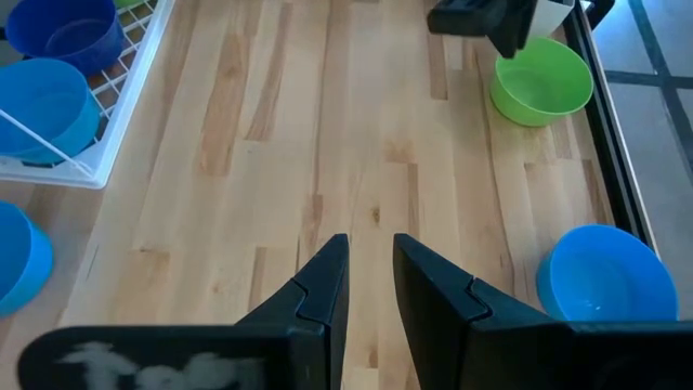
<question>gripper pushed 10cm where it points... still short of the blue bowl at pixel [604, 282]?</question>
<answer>yes</answer>
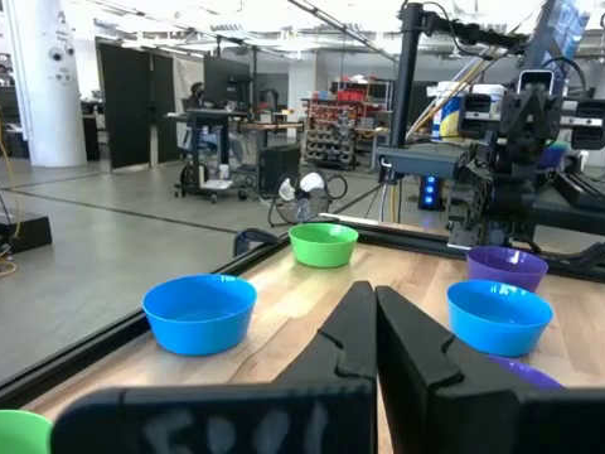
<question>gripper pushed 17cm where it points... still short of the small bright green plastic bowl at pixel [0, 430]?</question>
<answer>no</answer>
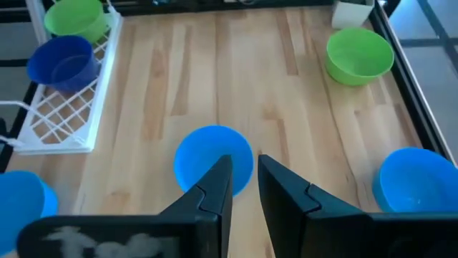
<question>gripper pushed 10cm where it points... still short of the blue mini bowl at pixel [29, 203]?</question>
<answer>yes</answer>
